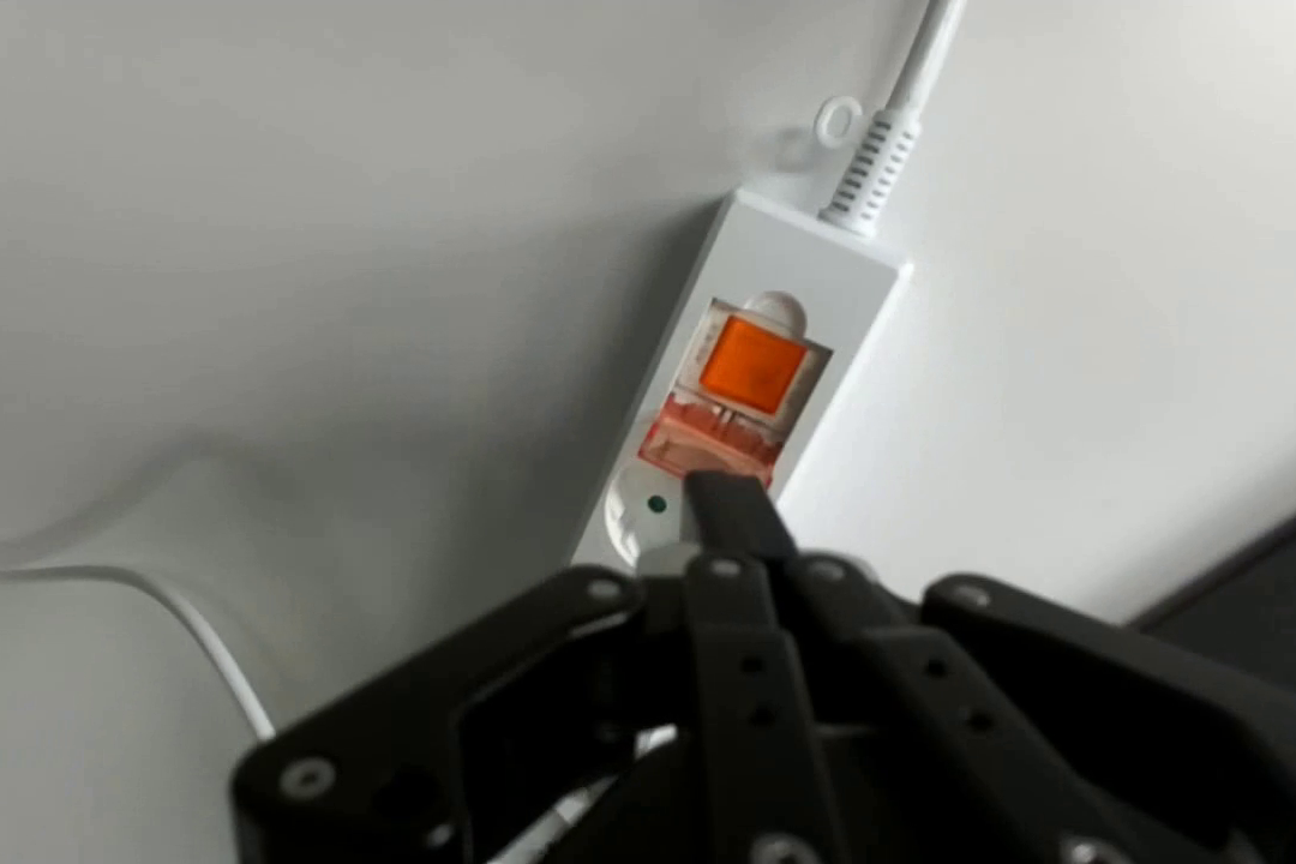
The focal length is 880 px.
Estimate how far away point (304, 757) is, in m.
0.088
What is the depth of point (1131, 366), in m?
0.237
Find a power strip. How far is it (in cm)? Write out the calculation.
Location: (790, 292)
Opposite edges: (651, 369), (809, 441)
Apparent span = sqrt((809 - 651)^2 + (441 - 369)^2) = 174 px
True span ≈ 4.8 cm
Distance = focal length * true span / apparent span = 880 * 4.8 / 174 = 24.3 cm
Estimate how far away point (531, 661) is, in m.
0.104
